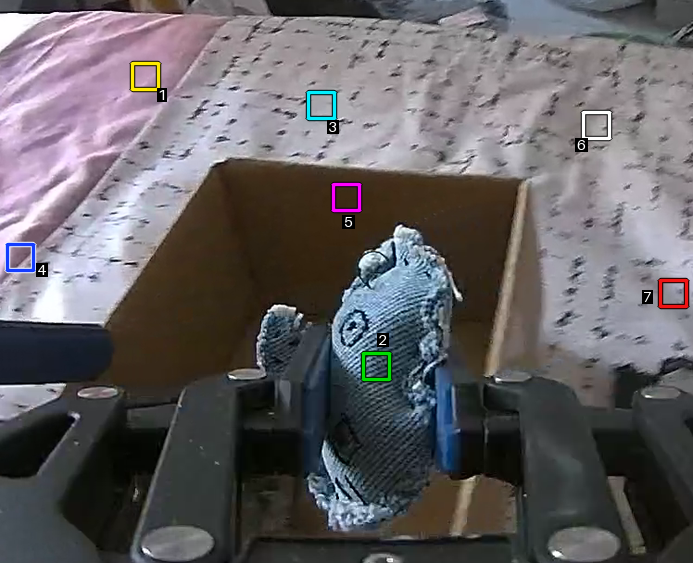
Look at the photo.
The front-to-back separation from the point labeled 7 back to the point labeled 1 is 23.6 centimeters.
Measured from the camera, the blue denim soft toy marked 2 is 12.9 centimeters away.
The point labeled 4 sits 46.7 centimeters from the camera.
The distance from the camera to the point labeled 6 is 46.9 centimeters.
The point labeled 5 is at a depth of 32.7 centimeters.
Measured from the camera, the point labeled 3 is 53.3 centimeters away.
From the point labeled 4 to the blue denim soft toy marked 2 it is 41.8 centimeters.
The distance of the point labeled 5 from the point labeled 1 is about 36.2 centimeters.
